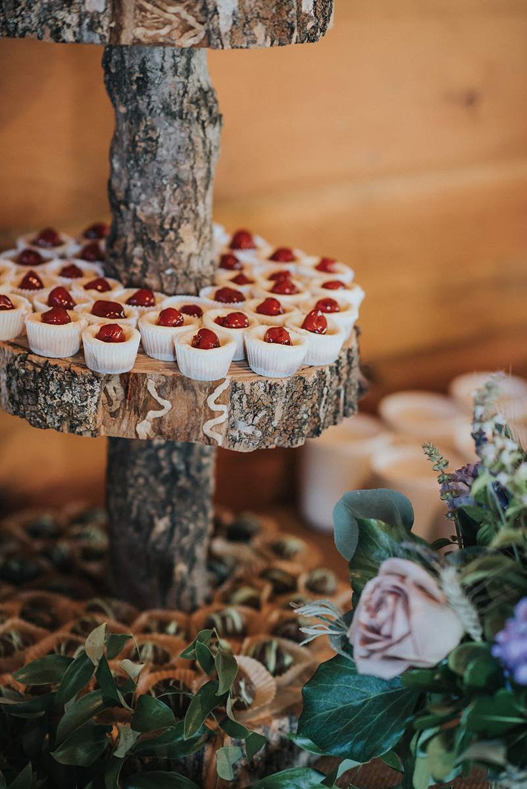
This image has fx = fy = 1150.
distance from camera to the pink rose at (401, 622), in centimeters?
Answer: 71.6 centimeters
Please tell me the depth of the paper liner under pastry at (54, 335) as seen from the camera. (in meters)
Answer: 0.866 meters
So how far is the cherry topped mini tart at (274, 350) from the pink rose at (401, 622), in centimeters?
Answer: 24.5 centimeters
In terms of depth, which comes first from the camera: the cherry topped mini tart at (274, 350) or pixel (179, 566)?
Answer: the cherry topped mini tart at (274, 350)
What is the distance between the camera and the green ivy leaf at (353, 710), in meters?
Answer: 0.792 meters
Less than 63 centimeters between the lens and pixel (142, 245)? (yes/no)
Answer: no
